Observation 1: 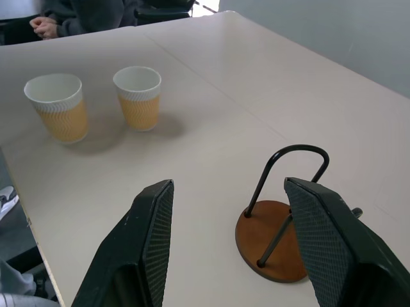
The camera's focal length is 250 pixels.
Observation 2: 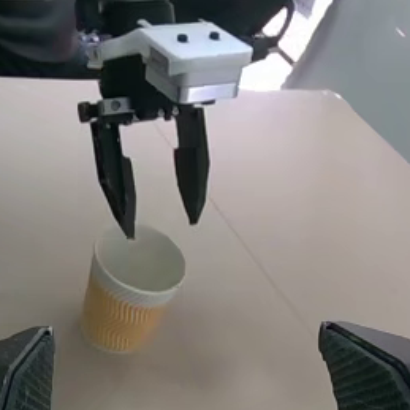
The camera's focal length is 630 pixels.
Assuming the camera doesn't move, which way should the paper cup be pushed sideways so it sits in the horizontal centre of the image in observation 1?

right

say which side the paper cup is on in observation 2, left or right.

left

